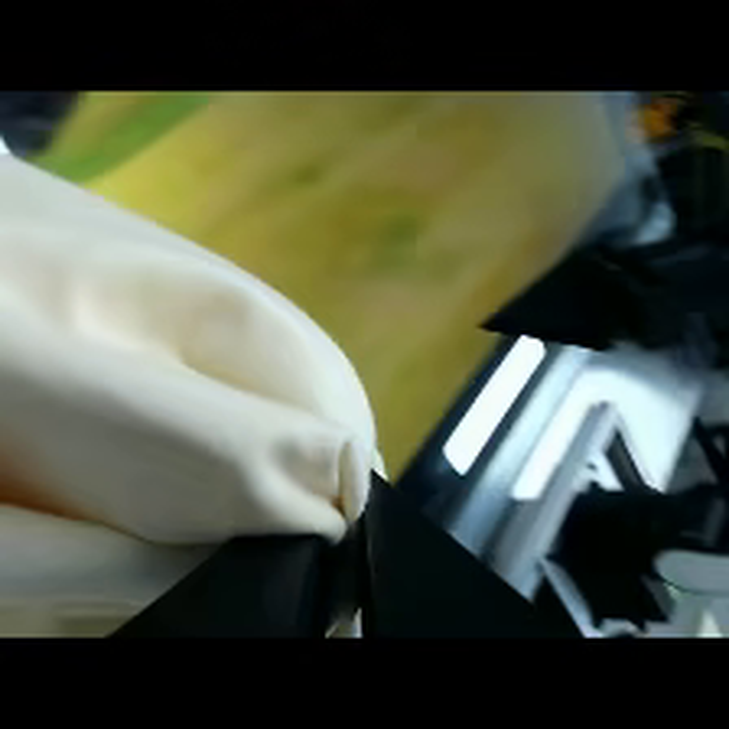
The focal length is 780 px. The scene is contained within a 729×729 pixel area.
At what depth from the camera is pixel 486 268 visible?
796 mm

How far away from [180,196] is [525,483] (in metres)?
0.436

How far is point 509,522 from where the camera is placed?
74.3 cm

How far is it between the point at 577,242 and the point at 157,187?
57.0 cm

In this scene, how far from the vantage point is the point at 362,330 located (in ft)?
2.163

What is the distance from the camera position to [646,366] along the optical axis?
1.013 metres

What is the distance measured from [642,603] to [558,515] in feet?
0.365

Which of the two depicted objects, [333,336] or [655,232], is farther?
[655,232]

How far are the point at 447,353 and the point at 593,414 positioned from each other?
239mm

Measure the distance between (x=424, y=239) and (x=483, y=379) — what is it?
0.150 metres

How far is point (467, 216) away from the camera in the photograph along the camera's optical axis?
0.781 metres

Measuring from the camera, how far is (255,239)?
0.589 meters

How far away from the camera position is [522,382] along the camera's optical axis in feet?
2.664

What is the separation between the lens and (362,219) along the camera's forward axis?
0.676 m

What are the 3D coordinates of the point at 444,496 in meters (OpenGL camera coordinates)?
(0.093, -0.106, -0.697)

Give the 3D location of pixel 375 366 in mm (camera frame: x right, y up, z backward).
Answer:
(31, 9, -667)

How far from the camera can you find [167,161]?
54.1 cm

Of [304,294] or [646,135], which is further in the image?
[646,135]

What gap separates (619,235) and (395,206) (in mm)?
429

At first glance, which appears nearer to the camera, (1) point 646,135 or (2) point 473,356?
(2) point 473,356

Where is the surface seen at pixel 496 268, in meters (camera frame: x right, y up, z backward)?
(0.162, 0.113, -0.810)
